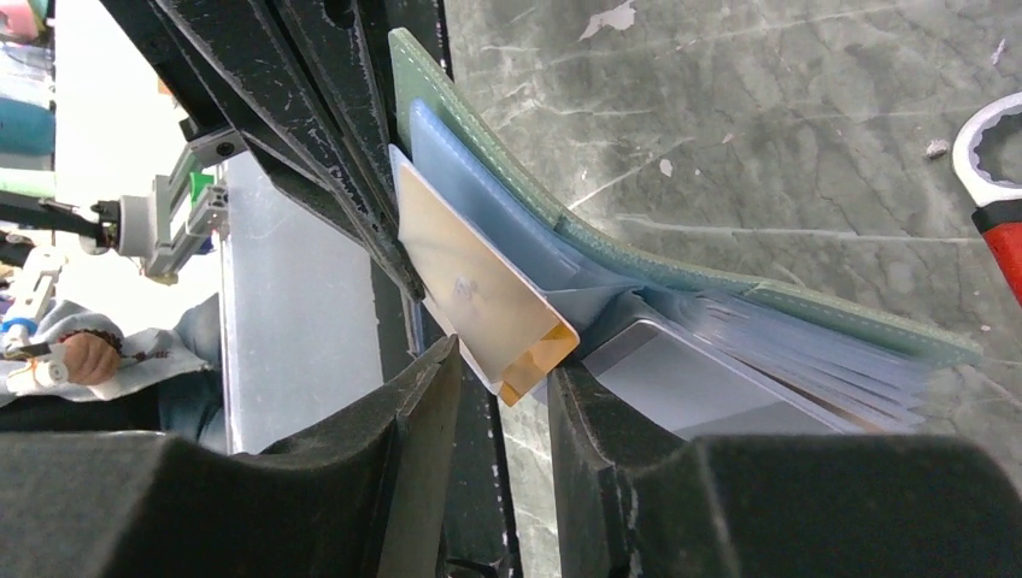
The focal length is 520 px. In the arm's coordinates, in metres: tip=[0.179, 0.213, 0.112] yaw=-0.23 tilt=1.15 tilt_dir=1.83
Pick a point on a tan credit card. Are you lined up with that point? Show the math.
Tan credit card: pixel (487, 306)
Where the gripper would land if it went straight down: (500, 352)
Offset right in the image ≈ 0.012 m (measured parallel to the ground, though from here the point appears left of the landing spot)
Offset up in the image ≈ 0.013 m
Image right, in the arm's axes = (cos(yaw), sin(yaw)) = (cos(-0.23), sin(-0.23)) = (0.974, -0.228)
Image up, in the arm's axes = (-sin(yaw), cos(yaw)) = (0.228, 0.974)
Move = offset right * image right + offset up * image up = 0.012 * (0.974, -0.228) + 0.013 * (0.228, 0.974) = (0.015, 0.010) m
Goal = tip + move = (0.179, 0.213) + (0.015, 0.010) = (0.194, 0.223) m
Length of the move = sqrt(0.015^2 + 0.010^2) = 0.018 m
Lined up (within 0.02 m)? 0.018 < 0.02, so yes
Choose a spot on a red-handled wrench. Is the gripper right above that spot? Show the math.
Red-handled wrench: pixel (994, 195)
Where the gripper would land if it went straight down: (500, 352)
Offset right in the image ≈ 0.100 m
Offset up in the image ≈ 0.044 m
Image right, in the arm's axes = (cos(yaw), sin(yaw)) = (cos(-0.23), sin(-0.23)) = (0.974, -0.228)
Image up, in the arm's axes = (-sin(yaw), cos(yaw)) = (0.228, 0.974)
Move = offset right * image right + offset up * image up = 0.100 * (0.974, -0.228) + 0.044 * (0.228, 0.974) = (0.107, 0.020) m
Goal = tip + move = (0.179, 0.213) + (0.107, 0.020) = (0.286, 0.233) m
Length of the move = sqrt(0.107^2 + 0.020^2) = 0.109 m
Lined up (within 0.02 m)? 0.109 >= 0.02, so no
